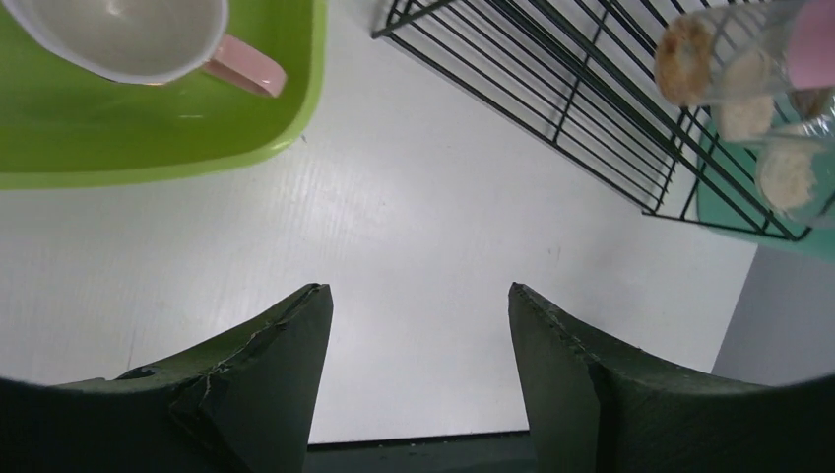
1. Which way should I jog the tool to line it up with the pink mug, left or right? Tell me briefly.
Looks like left.
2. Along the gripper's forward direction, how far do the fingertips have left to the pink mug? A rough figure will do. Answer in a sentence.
It's 192 millimetres.
